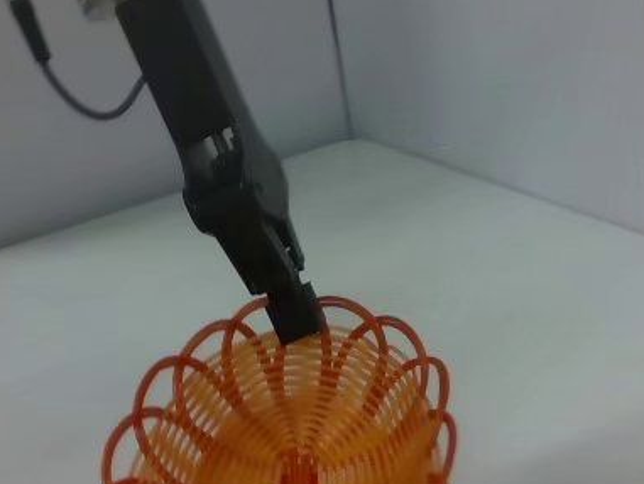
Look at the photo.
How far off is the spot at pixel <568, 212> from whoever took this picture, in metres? 0.73 m
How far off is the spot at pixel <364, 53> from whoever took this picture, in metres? 0.92 m
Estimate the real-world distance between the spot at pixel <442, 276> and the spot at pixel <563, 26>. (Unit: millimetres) 177 mm
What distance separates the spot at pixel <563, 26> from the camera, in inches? 26 in
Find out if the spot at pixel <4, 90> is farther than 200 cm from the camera no
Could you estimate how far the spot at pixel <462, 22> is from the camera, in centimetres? 77 cm
